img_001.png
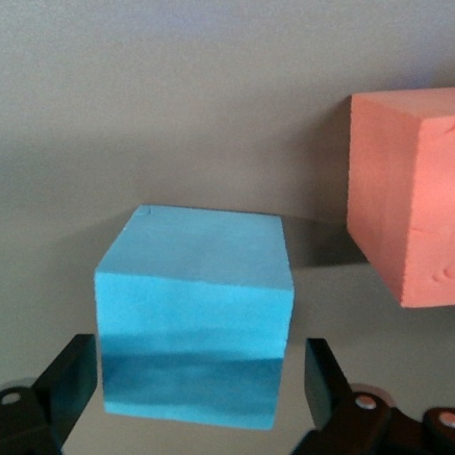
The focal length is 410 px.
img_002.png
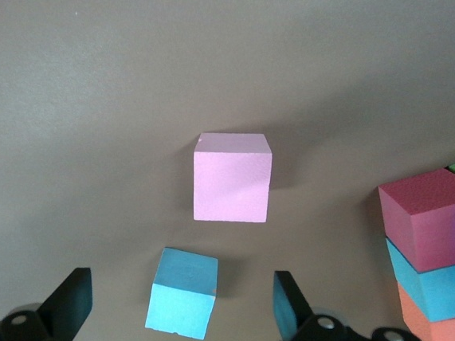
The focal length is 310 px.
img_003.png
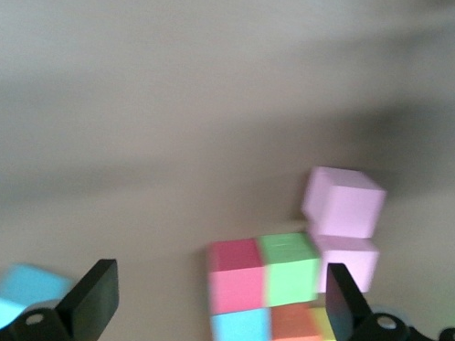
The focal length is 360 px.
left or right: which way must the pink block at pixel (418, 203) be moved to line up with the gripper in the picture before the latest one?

Left

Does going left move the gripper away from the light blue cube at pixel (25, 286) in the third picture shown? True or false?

False

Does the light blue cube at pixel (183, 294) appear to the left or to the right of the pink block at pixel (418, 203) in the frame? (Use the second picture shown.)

Left

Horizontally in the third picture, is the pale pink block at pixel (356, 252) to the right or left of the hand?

Right

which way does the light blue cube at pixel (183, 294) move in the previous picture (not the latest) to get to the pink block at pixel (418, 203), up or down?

Up

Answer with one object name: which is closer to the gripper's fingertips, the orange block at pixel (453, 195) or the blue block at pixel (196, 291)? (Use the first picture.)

The blue block

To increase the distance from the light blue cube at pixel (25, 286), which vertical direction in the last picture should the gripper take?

Up

